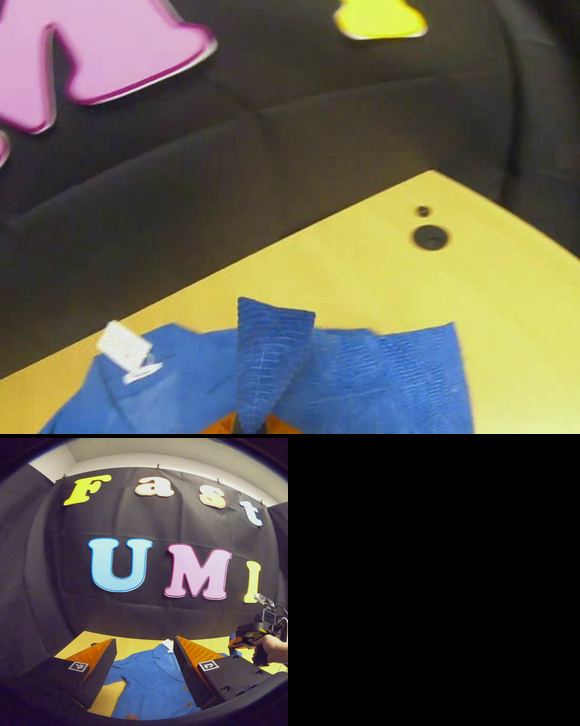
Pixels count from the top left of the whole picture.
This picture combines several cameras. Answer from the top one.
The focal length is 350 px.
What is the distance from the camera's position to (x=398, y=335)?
0.31 meters

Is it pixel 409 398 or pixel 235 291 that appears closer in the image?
pixel 409 398

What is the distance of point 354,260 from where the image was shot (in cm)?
45.3

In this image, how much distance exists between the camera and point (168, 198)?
390 millimetres

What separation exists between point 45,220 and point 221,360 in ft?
0.93

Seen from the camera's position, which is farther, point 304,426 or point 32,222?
point 32,222

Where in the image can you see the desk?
[571, 371]

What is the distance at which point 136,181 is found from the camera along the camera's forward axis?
358mm

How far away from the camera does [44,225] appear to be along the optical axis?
1.059 feet

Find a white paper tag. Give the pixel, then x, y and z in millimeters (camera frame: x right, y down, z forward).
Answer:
[124, 349], at (-224, 197, 382)

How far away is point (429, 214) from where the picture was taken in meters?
0.50

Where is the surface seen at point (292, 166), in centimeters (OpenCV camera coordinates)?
(0.4, -7.8, 44.7)

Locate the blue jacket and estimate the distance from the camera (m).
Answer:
[383,403], 0.249 m

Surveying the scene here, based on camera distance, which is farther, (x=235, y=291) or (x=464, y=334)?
(x=235, y=291)

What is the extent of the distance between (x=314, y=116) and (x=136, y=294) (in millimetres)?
379

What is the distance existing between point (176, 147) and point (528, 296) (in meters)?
0.45

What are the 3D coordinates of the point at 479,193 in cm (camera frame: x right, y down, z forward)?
(44.2, -8.7, 70.6)

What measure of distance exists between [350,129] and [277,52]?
0.529 feet

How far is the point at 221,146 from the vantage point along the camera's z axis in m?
0.38

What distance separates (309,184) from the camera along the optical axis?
0.48m
